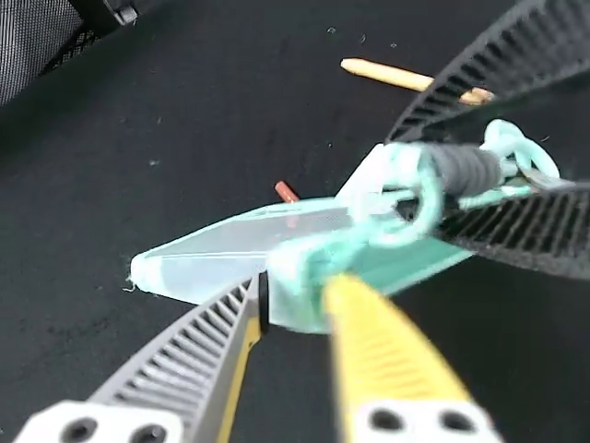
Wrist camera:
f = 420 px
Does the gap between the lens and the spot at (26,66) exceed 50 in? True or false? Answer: false
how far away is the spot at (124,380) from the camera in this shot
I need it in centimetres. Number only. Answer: 8.7
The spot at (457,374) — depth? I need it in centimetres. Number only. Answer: 27.9
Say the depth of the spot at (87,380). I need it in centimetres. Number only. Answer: 33.1
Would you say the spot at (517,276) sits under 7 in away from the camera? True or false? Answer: false
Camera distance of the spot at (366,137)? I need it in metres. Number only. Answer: 0.350
